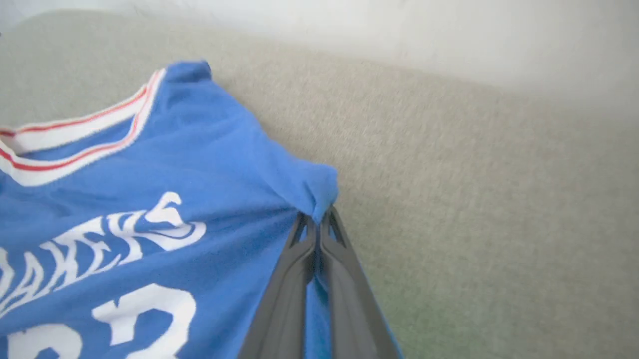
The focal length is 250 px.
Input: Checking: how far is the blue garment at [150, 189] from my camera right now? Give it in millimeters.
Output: 175 mm.
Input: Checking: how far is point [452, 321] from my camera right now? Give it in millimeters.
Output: 118 mm.
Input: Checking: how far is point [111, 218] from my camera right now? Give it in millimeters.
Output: 167 mm.
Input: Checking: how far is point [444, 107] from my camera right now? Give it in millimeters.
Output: 197 mm.
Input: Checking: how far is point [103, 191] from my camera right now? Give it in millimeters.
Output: 179 mm.
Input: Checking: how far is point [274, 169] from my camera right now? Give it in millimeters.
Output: 153 mm.
